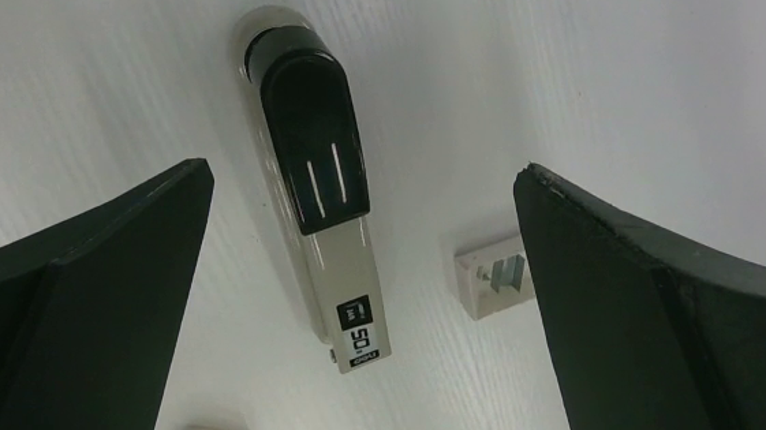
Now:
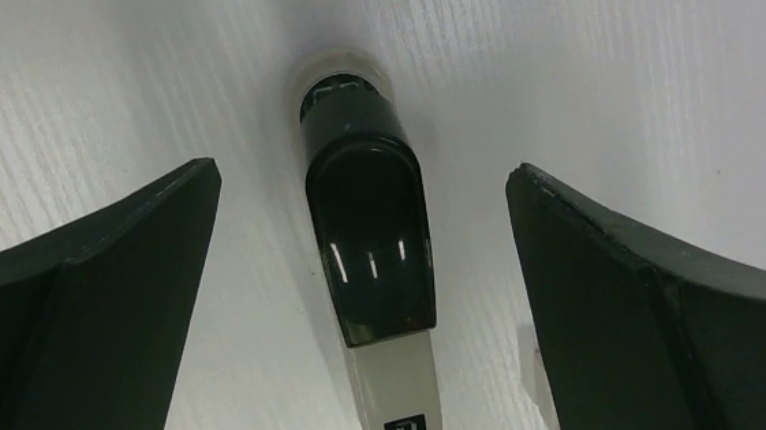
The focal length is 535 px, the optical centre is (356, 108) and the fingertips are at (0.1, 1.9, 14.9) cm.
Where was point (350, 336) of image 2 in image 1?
[302, 220]
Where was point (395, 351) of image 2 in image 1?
[340, 236]
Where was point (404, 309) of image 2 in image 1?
[345, 195]
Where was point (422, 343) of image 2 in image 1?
[361, 228]
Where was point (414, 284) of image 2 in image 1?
[350, 174]
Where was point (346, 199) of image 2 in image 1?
[293, 103]
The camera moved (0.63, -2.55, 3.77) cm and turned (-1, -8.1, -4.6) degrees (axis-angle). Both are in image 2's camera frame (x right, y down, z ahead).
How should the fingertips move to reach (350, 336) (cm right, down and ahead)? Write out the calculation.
Same point in image 1: (302, 220)
Lens distortion: small
With the camera's turn undone = (302, 220) rotated by (1, 8.1, 4.6) degrees = (369, 208)
Shift in y = 208 - 336 = -128 px
Pixels from centre = 208 - 108 = 100 px
Depth = (focal length · move down - pixels from centre · move ahead) / shift = (535 · (-2.55) - 100 · 3.77) / (-128) = (-1364.25 - 377) / (-128) = -1741.25 / (-128) = 13.6 cm
Right of the camera = (x - centre x) · depth / focal length = (350 - 356) · 13.6 / 535 = -0.2 cm
Down from the camera = (y - centre y) · depth / focal length = (336 - 108) · 13.6 / 535 = 5.8 cm
Offset = (right, down, depth) - fingertips = (-0.2, 5.8, 13.6) - (0.1, 1.9, 14.9) = (-0.3, 3.9, -1.3) cm
If I closed now, would that point be between the fingertips? maybe
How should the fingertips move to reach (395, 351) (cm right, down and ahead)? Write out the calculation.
Same point in image 1: (340, 236)
Lens distortion: small
With the camera's turn undone = (340, 236) rotated by (1, 8.1, 4.6) degrees = (406, 228)
Shift in y = 228 - 351 = -123 px
Pixels from centre = 228 - 108 = 120 px
Depth = (focal length · move down - pixels from centre · move ahead) / shift = (535 · (-2.55) - 120 · 3.77) / (-123) = (-1364.25 - 452.4) / (-123) = -1816.65 / (-123) = 14.8 cm
Right of the camera = (x - centre x) · depth / focal length = (395 - 356) · 14.8 / 535 = 1.1 cm
Down from the camera = (y - centre y) · depth / focal length = (351 - 108) · 14.8 / 535 = 6.7 cm
Offset = (right, down, depth) - fingertips = (1.1, 6.7, 14.8) - (0.1, 1.9, 14.9) = (1.0, 4.8, -0.1) cm
If I closed now, would that point be between the fingertips? no
